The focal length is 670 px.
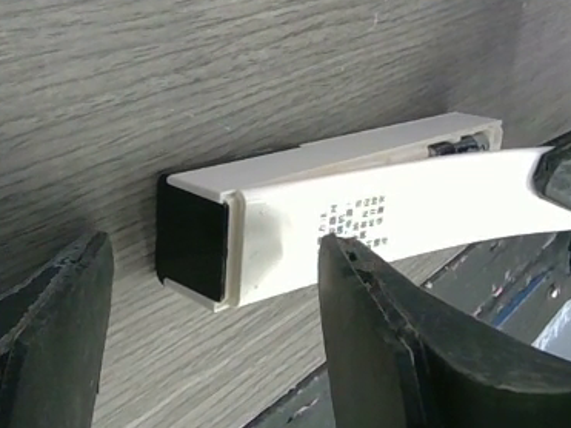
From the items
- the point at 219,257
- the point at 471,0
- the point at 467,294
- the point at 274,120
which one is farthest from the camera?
the point at 467,294

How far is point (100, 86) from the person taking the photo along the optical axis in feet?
0.46

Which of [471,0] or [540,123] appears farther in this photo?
[540,123]

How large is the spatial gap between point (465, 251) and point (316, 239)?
0.17 m

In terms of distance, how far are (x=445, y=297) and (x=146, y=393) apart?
0.582 ft

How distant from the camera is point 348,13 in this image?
20.1cm

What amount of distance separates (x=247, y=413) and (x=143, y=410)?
1.83 inches

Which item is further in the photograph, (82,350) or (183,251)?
(183,251)

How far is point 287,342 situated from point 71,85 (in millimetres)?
121

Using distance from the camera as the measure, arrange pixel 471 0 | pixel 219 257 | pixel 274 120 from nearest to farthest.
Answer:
1. pixel 219 257
2. pixel 274 120
3. pixel 471 0

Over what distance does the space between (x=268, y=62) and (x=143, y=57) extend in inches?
1.70

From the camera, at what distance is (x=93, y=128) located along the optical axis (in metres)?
0.14

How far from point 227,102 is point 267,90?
0.62 inches

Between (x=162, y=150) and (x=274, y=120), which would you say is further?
(x=274, y=120)

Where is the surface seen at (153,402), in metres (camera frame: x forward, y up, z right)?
(0.180, -0.050, -0.036)

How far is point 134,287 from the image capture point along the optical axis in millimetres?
164

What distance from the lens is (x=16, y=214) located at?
13.2cm

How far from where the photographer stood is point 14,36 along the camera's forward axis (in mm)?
121

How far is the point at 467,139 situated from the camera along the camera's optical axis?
0.742 feet

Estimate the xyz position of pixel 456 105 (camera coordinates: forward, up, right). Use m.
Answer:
(0.274, 0.045, 0.069)

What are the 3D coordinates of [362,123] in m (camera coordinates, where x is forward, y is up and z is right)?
(0.223, 0.030, 0.025)

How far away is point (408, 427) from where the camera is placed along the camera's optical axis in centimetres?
8.1

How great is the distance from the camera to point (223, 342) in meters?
0.20
